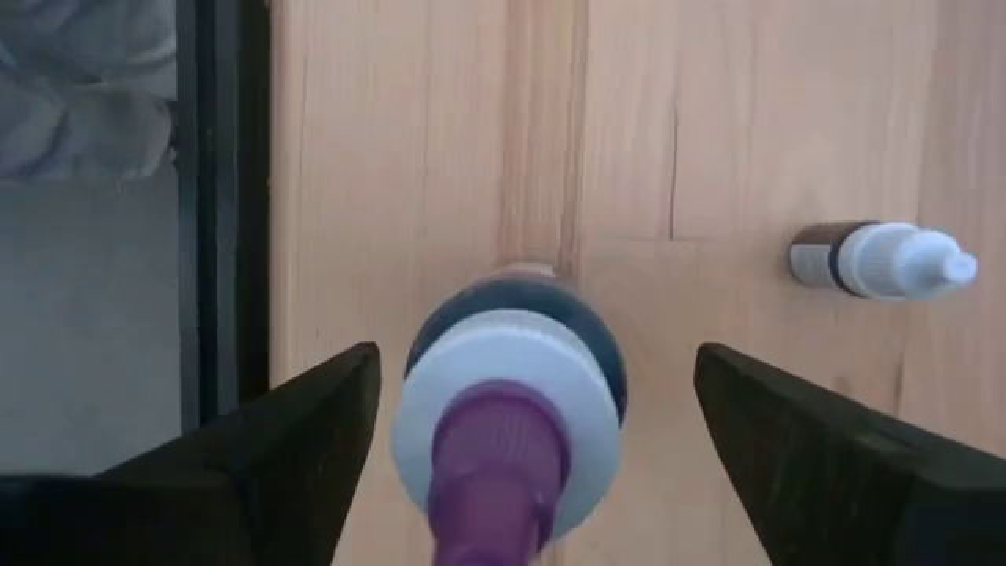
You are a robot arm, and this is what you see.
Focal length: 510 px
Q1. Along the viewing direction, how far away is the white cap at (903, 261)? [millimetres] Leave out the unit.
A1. 110

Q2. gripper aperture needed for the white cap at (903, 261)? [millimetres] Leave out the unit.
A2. 17

